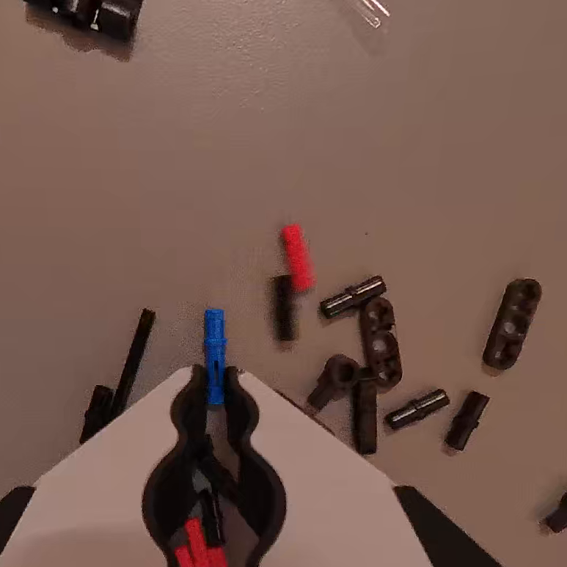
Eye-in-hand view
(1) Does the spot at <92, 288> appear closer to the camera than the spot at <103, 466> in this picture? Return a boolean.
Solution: False
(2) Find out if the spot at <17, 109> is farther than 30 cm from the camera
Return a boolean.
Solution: False
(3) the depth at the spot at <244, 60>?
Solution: 15.3 cm
